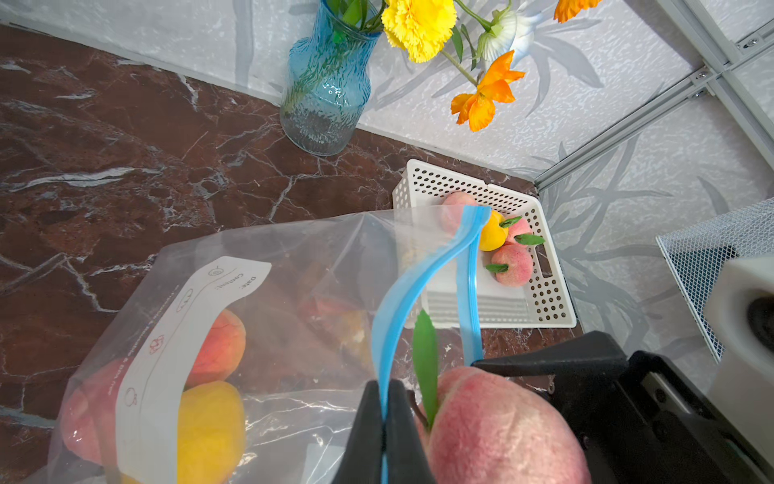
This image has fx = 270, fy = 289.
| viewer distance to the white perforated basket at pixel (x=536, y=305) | 560 millimetres |
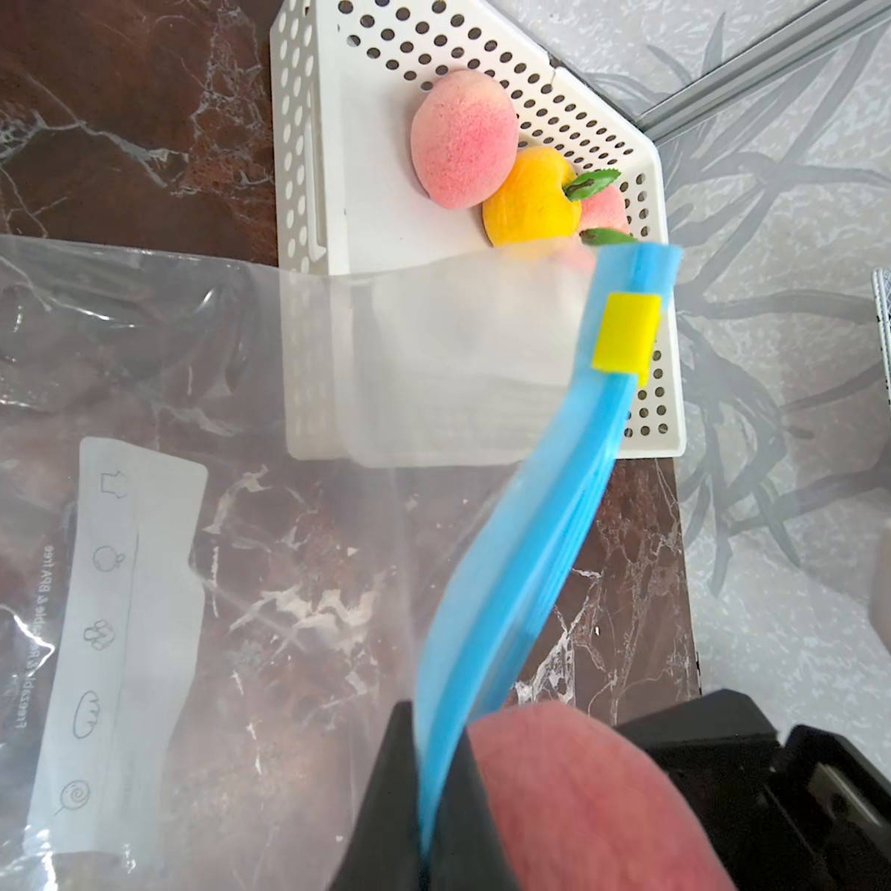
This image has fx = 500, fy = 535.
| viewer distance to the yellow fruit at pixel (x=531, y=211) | 362 millimetres |
